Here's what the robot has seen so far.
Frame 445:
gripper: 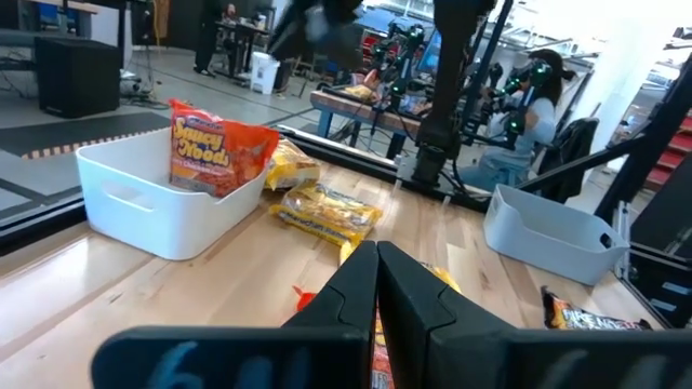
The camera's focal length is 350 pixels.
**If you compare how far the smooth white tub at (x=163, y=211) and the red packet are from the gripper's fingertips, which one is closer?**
the smooth white tub

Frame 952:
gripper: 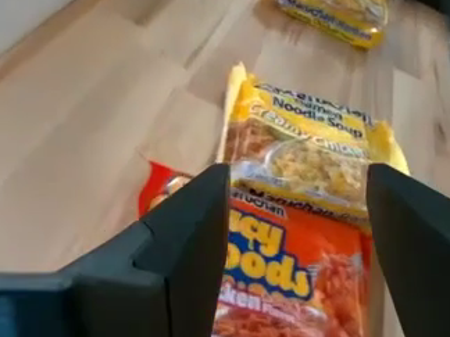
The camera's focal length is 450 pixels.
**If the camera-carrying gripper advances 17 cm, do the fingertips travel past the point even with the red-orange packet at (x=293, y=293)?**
yes

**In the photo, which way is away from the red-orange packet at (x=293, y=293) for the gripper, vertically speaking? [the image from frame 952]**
up

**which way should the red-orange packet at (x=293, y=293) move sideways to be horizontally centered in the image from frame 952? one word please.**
left

